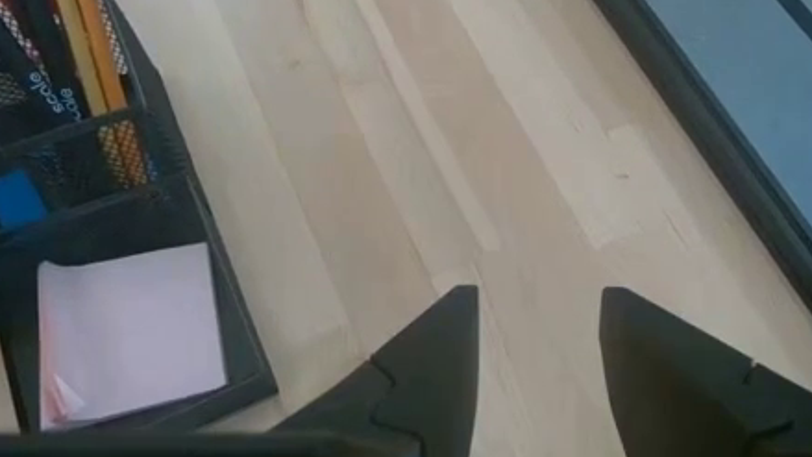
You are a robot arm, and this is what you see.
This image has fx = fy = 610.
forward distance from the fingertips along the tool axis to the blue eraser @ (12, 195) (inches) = 6.7
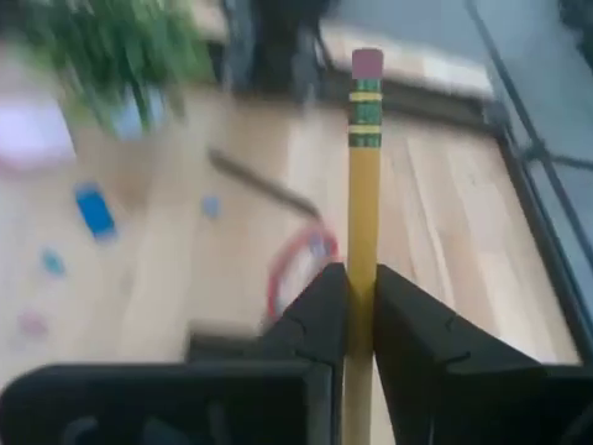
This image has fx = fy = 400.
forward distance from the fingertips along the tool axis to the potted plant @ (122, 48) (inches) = 10.9
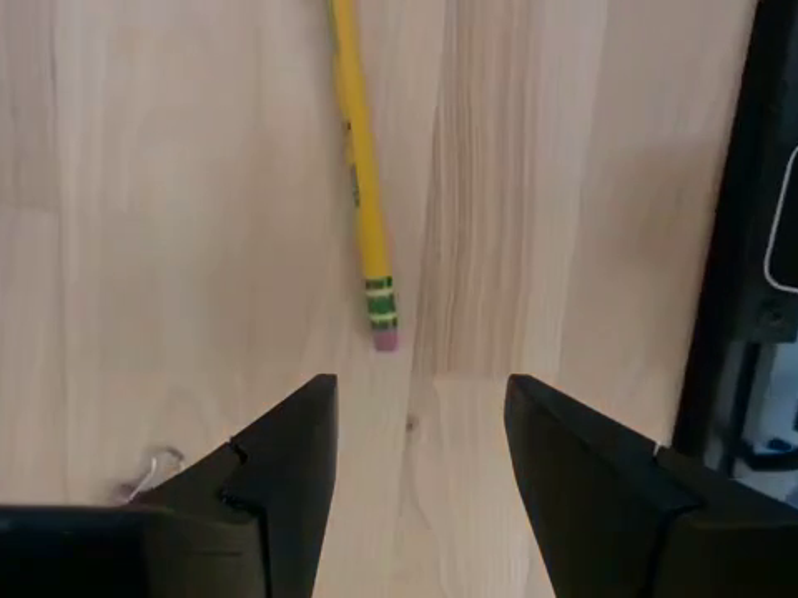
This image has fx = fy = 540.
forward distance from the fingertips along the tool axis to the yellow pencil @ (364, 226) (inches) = 1.7
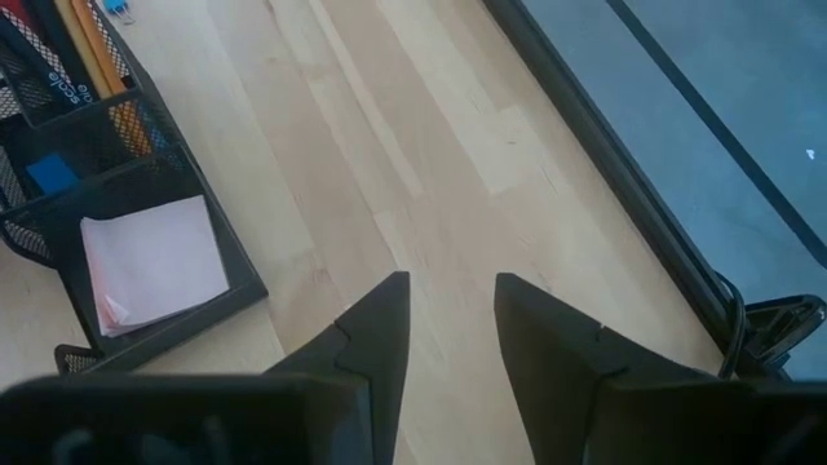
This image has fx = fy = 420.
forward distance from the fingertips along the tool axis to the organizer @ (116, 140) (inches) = 6.1
